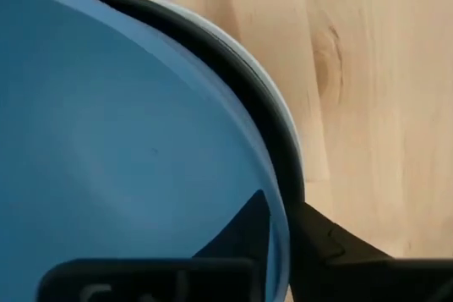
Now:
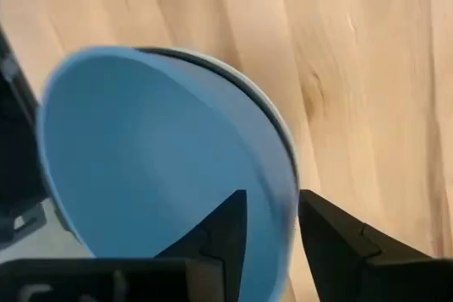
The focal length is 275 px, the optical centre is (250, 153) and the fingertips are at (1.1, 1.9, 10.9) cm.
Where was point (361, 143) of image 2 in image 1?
[385, 123]
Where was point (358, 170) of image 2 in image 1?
[379, 157]
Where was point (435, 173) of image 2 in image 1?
out of view
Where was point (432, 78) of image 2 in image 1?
out of view
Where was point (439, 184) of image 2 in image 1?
out of view
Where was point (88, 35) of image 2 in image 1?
out of view
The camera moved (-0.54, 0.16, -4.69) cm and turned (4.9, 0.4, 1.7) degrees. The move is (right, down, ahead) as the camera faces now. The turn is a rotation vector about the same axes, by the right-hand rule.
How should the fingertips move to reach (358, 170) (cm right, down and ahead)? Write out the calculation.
Match in image 1: (379, 157)
Lens distortion: small
Without the rotation = (379, 157) rotated by (-4.9, -0.4, -1.7) degrees = (378, 177)
Parallax in x = 378 - 358 = 20 px
Pixels from centre = 378 - 250 = 128 px
Depth = (focal length * move right - pixels from centre * move ahead) / parallax = (275 * (-0.54) - 128 * (-4.69)) / 20 = (-148.5 - (-600.32)) / 20 = 451.82 / 20 = 22.6 cm
Right of the camera = (x - centre x) * depth / focal length = (358 - 250) * 22.6 / 275 = 8.9 cm
Down from the camera = (y - centre y) * depth / focal length = (170 - 153) * 22.6 / 275 = 1.4 cm
From the fingertips = (right, down, depth) - fingertips = (8.9, 1.4, 22.6) - (1.1, 1.9, 10.9) = (7.8, -0.5, 11.7) cm
If I closed now, would that point be between the fingertips? no
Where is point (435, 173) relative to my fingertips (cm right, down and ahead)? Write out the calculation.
Match in image 1: out of view, so can't triangulate
Depth by eye ~ 21.9 cm
Right of the camera ~ 14.9 cm
Down from the camera ~ 1.7 cm
From the fingertips = (right, down, depth) - fingertips = (14.9, 1.7, 21.9) - (1.1, 1.9, 10.9) = (13.8, -0.2, 11.0) cm
If I closed now, would that point be between the fingertips? no
